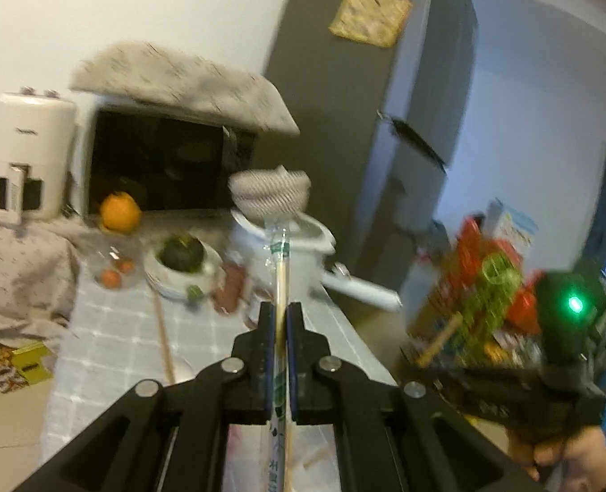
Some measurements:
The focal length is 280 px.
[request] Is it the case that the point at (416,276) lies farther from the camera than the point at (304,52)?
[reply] Yep
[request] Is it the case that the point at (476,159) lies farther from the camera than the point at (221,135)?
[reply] Yep
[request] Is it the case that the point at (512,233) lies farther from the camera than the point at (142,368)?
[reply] Yep
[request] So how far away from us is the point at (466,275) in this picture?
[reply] 23.5 inches
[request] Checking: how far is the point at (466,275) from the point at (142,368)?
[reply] 28.0 inches
